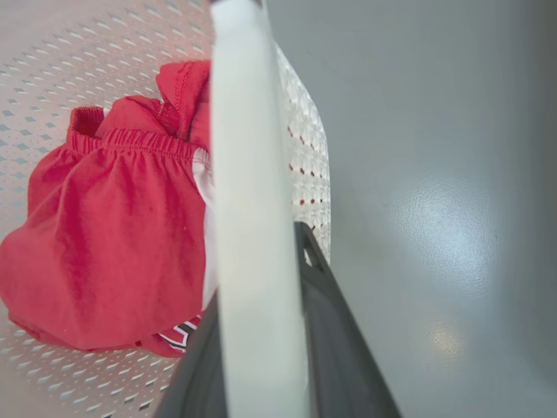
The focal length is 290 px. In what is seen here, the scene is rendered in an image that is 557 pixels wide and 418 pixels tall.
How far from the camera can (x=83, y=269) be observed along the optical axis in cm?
14.1

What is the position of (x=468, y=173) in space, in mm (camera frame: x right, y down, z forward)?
(116, -22, 175)

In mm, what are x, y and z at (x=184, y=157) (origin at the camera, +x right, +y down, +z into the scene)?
(-53, -30, 160)

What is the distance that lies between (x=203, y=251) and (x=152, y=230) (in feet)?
0.091

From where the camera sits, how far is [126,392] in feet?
0.555

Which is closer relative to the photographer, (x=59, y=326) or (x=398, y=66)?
(x=59, y=326)

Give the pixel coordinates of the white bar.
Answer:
[242,146]

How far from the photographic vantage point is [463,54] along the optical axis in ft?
0.574

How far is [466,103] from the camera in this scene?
0.570ft

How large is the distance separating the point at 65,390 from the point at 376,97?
0.895ft

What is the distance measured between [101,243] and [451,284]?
209mm

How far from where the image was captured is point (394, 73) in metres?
0.186

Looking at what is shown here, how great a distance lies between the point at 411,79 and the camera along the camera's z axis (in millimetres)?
182

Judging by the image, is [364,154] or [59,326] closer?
[59,326]

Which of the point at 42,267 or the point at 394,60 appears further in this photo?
the point at 394,60

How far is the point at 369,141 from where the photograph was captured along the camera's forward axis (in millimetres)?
191

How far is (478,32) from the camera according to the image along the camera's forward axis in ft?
0.571

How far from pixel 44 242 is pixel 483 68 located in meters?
0.271
